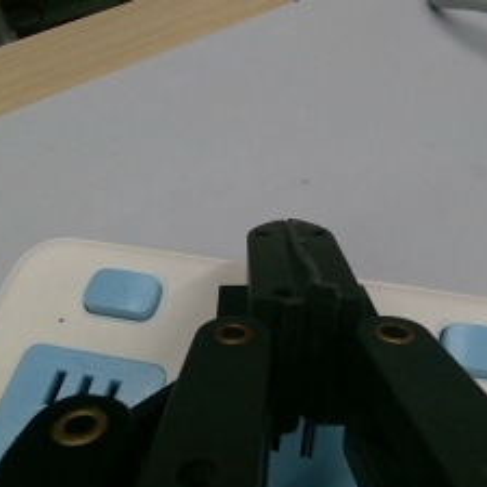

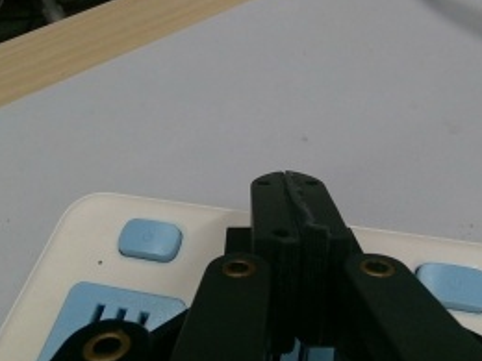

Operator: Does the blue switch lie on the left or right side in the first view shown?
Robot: Left.
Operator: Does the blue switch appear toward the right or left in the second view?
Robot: Left.
